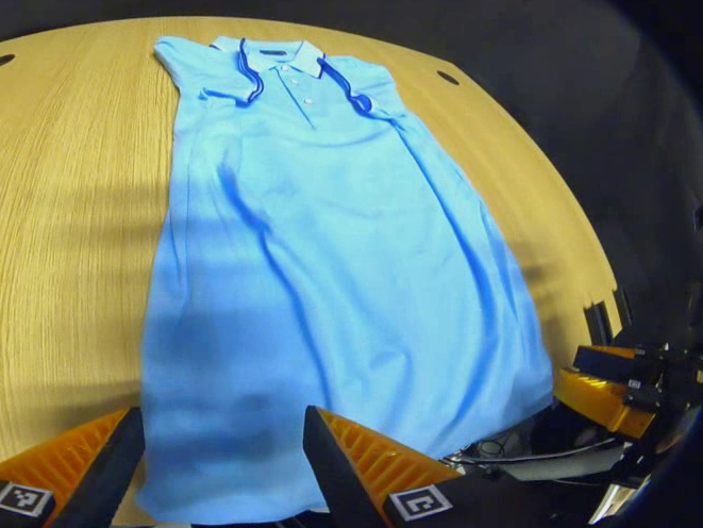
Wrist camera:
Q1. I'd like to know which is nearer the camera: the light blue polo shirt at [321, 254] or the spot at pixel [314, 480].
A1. The spot at pixel [314, 480].

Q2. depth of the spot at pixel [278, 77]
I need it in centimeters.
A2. Roughly 37.0 cm.

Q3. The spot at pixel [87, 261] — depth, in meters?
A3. Roughly 0.172 m.

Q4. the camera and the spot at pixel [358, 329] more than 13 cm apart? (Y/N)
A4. Y.

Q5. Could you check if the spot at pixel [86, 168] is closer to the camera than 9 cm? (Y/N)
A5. N.

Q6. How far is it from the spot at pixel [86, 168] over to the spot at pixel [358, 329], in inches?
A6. Roughly 10.0 in.

